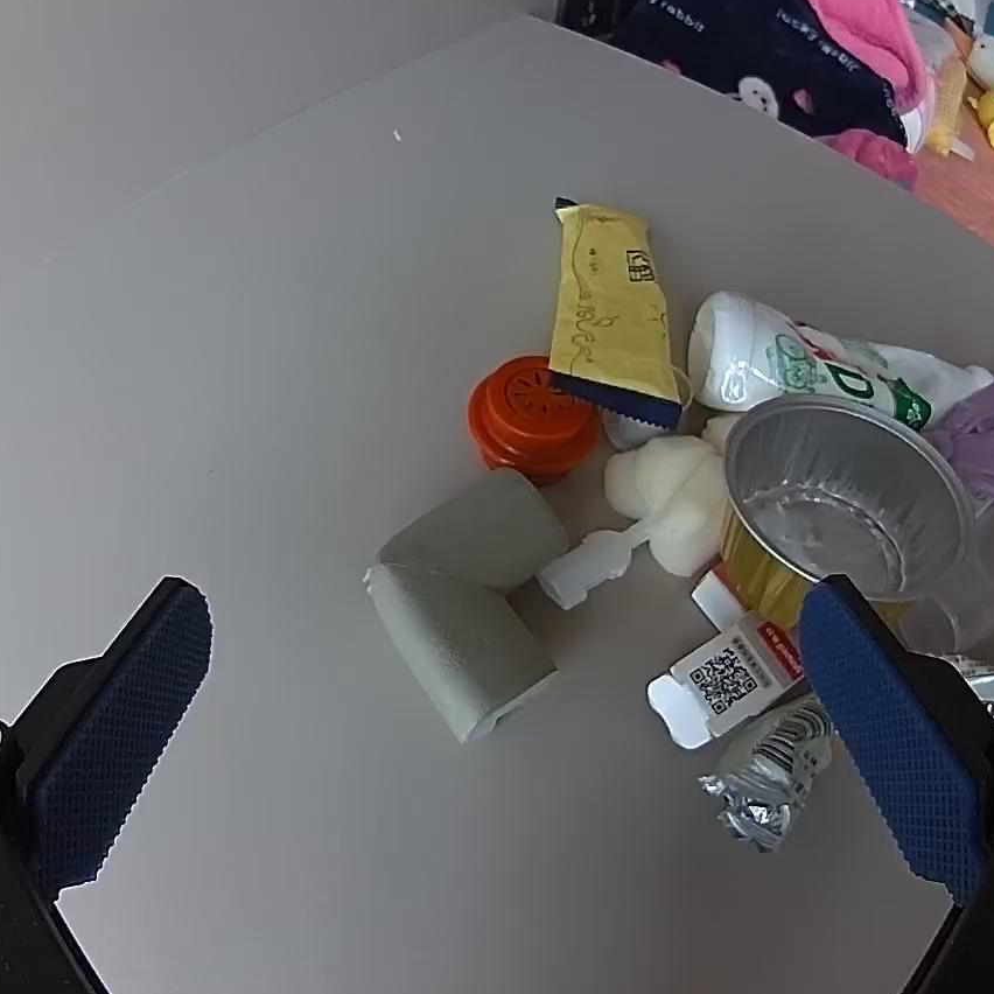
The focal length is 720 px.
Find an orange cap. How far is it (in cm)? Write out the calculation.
Location: (534, 429)
Opposite edges: (484, 380), (572, 468)
Span in pixels = √((572 - 484)² + (468 - 380)²) = 124 px
Physical span ≈ 4.1 cm
Depth = focal length · physical span / span in pixels = 720 · 4.1 / 124 = 23.8 cm
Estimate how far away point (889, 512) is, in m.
0.22
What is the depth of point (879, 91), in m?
0.51
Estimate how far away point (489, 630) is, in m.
0.19
